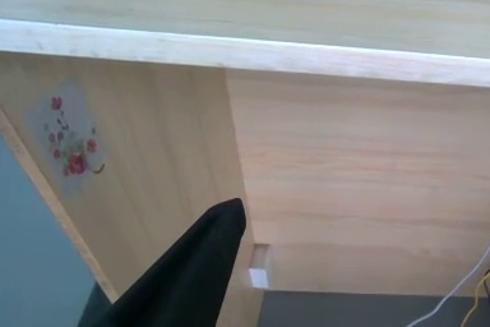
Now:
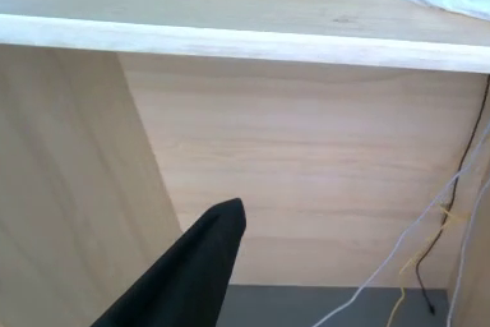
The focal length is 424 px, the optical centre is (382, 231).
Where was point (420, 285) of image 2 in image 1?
[487, 294]
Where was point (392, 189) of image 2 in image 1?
[475, 200]
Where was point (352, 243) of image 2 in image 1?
[424, 252]
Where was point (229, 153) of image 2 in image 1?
[318, 163]
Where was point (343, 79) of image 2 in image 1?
[449, 90]
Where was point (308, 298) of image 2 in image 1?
[371, 306]
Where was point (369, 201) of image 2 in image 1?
[449, 211]
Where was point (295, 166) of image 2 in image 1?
[382, 176]
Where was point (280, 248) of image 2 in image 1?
[350, 257]
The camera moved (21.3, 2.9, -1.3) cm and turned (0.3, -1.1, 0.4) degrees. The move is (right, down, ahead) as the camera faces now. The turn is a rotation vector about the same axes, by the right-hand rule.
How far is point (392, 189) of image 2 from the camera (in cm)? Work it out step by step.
In image 1: (475, 200)
Lens distortion: small
With the camera's turn undone = (475, 200) rotated by (-0.3, 1.1, -0.4) degrees = (483, 201)
Parallax in x = 483 − 392 = 91 px
Pixels from centre = 483 − 382 = 101 px
Depth = (focal length × move right − pixels from centre × move ahead) / parallax = (424 × 21.3 − 101 × (-1.3)) / 91 = (9031.2 − (-131.3)) / 91 = 9162.5 / 91 = 100.7 cm
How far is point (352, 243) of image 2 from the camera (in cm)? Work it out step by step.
In image 1: (424, 252)
Lens distortion: small
With the camera's turn undone = (424, 252) rotated by (-0.3, 1.1, -0.4) degrees = (432, 254)
Parallax in x = 432 − 352 = 80 px
Pixels from centre = 432 − 382 = 50 px
Depth = (focal length × move right − pixels from centre × move ahead) / parallax = (424 × 21.3 − 50 × (-1.3)) / 80 = (9031.2 − (-65)) / 80 = 9096.2 / 80 = 113.7 cm
